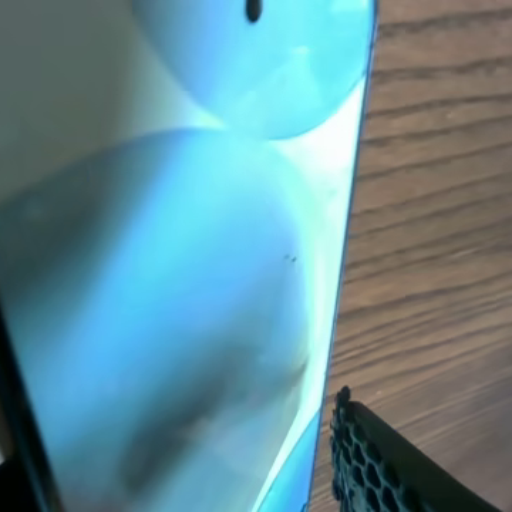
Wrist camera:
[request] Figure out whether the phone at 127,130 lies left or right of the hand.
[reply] Left, that's it.
